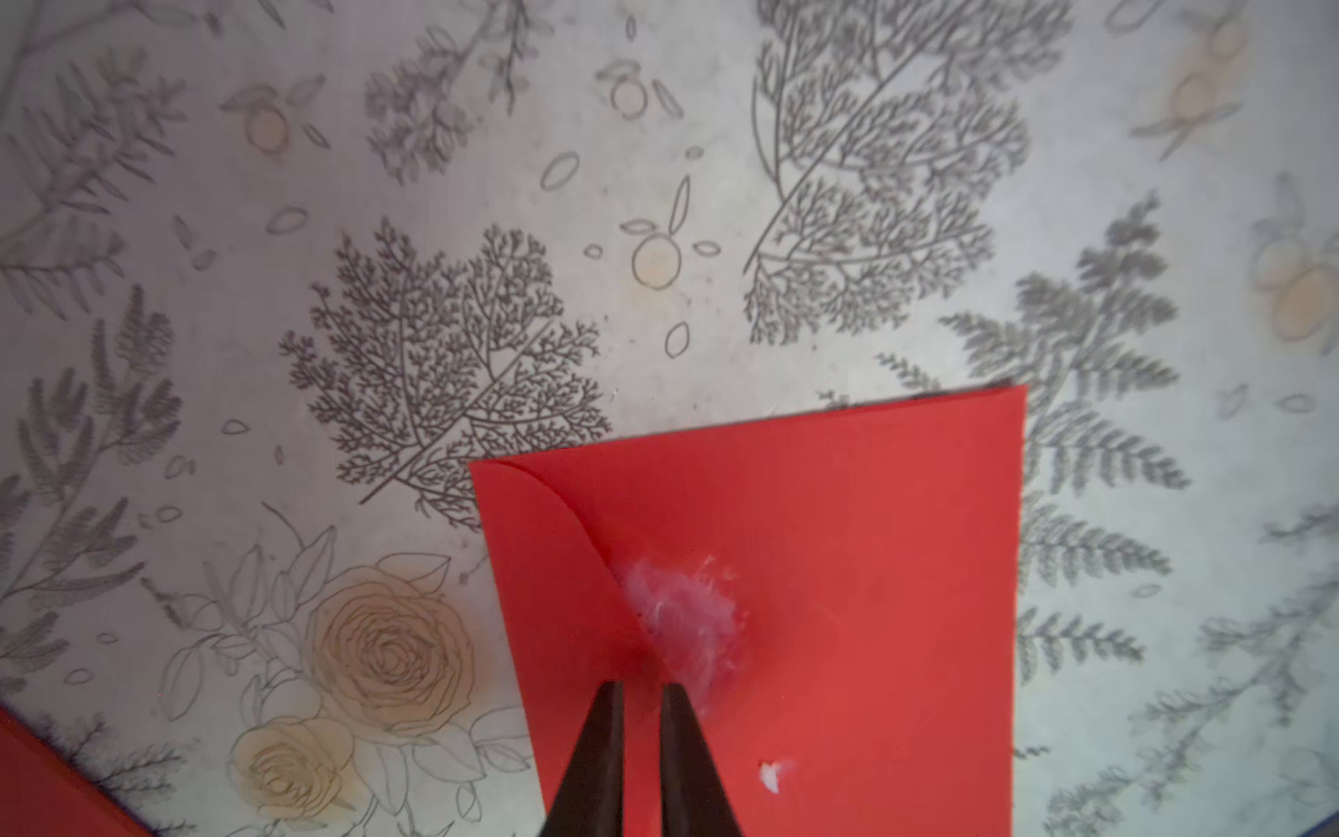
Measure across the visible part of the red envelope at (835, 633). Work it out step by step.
Actual span ≈ 10.7 cm
Opposite edges: (517, 675), (1014, 610)
Apparent span = √((1014 − 517)² + (675 − 610)²) = 501 px
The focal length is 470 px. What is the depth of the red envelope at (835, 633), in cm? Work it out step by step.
Depth = focal length × actual span ÷ apparent span = 470 × 10.7 ÷ 501 = 10.0 cm
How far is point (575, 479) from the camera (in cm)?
9.3
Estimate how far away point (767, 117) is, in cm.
7.8
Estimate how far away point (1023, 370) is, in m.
0.087
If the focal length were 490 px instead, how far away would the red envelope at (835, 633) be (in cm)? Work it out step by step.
Depth = focal length × actual span ÷ apparent span = 490 × 10.7 ÷ 501 = 10.5 cm
